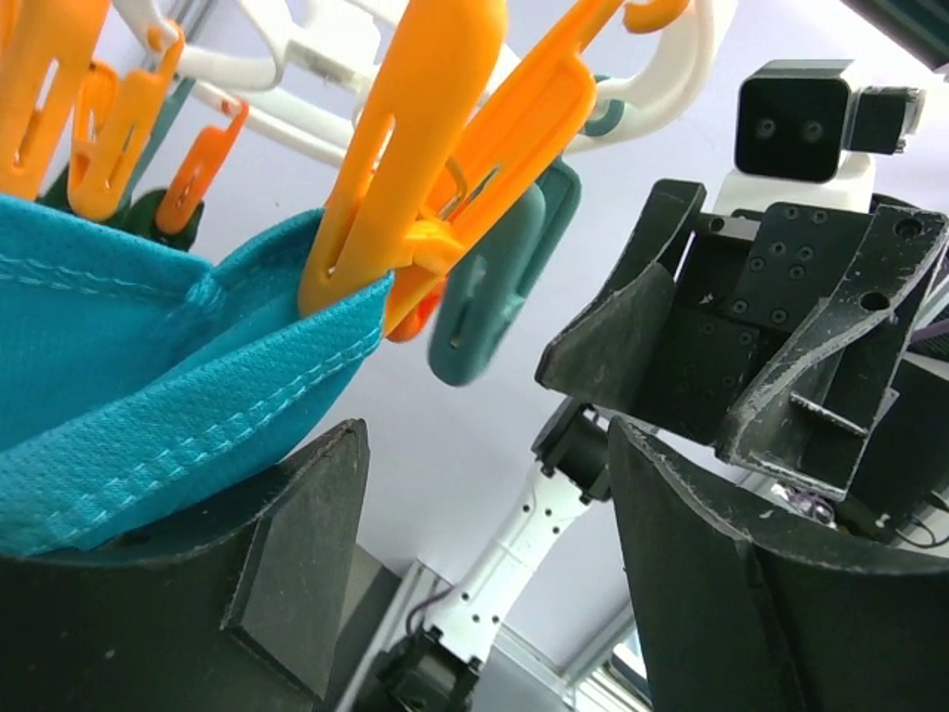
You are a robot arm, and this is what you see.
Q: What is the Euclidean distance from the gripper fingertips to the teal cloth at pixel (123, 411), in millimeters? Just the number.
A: 87
